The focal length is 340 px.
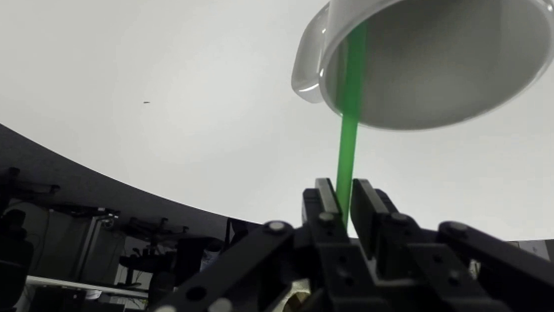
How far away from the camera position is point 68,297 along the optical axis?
315.7 cm

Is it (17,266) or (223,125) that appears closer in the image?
(223,125)

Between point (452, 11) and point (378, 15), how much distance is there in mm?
39

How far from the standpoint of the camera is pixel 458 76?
0.170 meters

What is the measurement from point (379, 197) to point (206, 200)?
516mm

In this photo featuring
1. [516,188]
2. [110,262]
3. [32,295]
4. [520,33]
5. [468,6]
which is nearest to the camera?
[520,33]

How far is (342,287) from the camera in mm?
84

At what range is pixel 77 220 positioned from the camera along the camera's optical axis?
11.887ft

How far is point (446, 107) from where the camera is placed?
171 millimetres

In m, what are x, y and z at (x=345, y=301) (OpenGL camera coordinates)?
(0.016, -0.034, -0.079)

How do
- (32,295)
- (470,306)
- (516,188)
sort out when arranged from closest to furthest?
1. (470,306)
2. (516,188)
3. (32,295)

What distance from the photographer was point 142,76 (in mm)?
324

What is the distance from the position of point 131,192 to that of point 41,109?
2.673 metres

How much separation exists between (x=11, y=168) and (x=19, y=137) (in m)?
0.678

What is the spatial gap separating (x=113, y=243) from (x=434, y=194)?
3992 mm

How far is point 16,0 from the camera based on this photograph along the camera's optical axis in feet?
0.836

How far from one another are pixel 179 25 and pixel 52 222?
3928 millimetres

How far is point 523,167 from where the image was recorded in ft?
1.389

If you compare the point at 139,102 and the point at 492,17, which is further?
the point at 139,102

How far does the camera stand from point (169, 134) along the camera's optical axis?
0.419 m

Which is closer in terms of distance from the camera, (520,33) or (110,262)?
(520,33)

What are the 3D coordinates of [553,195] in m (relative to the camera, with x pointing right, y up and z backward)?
(0.396, -0.057, -0.489)

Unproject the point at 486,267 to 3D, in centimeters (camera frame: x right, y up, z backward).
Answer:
(6.6, -3.5, -10.7)
